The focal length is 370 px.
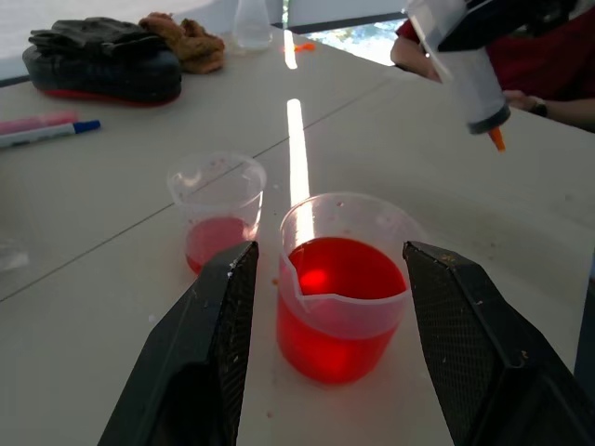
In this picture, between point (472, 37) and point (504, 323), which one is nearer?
point (504, 323)

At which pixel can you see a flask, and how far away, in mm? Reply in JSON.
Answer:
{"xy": [252, 22], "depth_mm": 757}

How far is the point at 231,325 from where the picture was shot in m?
0.070

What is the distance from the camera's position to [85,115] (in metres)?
0.516

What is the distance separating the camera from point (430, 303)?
86 millimetres

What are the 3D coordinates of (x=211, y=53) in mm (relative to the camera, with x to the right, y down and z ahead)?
(-156, -315, 676)

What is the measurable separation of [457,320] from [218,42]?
0.751m

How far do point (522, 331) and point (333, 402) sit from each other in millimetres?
214

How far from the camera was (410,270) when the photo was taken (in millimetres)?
101

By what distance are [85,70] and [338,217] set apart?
0.461 meters

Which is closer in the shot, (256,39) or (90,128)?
(90,128)

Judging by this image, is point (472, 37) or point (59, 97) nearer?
point (472, 37)

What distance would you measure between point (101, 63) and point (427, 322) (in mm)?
570

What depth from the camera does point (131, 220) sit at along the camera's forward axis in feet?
1.191

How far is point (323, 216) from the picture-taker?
0.261 meters

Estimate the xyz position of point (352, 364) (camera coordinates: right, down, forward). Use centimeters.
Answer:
(3.7, 9.2, 24.0)

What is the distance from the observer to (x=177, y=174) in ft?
0.968

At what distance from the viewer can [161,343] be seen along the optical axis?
2.46 inches
